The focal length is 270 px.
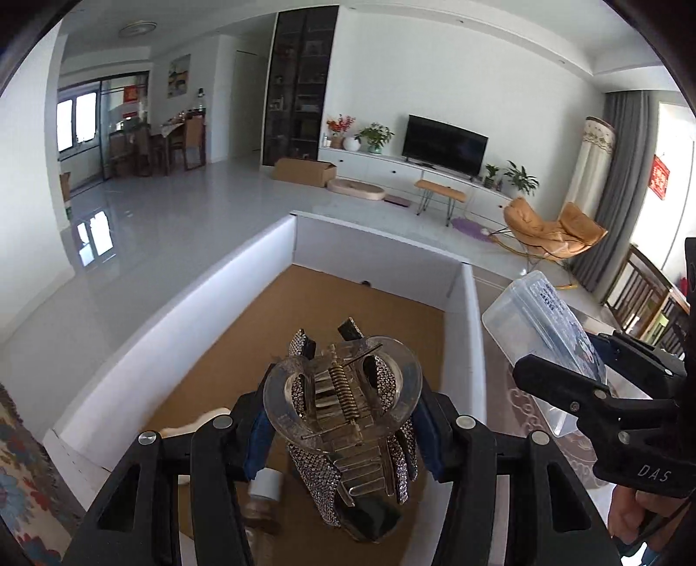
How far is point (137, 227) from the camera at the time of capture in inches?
71.40

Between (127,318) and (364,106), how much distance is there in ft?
9.83

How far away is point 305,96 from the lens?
2.46 metres

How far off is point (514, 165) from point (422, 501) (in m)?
3.09

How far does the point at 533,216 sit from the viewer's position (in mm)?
1744

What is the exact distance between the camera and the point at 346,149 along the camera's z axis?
2.69 m

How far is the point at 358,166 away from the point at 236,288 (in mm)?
2814

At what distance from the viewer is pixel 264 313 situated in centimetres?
38.1

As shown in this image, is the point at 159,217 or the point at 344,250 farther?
the point at 159,217

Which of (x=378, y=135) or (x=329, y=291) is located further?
(x=378, y=135)

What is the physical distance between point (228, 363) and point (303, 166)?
2.76 metres

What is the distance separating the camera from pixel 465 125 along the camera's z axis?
84.84 inches

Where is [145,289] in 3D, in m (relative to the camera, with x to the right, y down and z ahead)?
(-1.134, -0.076, 1.254)

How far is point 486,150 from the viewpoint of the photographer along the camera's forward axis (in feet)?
7.25

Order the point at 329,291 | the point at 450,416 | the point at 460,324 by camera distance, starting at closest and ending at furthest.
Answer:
the point at 450,416, the point at 460,324, the point at 329,291

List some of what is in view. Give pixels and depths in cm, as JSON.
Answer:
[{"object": "white box", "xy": [165, 331], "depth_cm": 23.2}, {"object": "small white-capped bottle", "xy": [266, 483], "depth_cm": 18.5}]

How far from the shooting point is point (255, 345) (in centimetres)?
33.2

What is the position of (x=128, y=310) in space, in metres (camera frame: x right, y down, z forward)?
(-1.146, 0.042, 1.112)
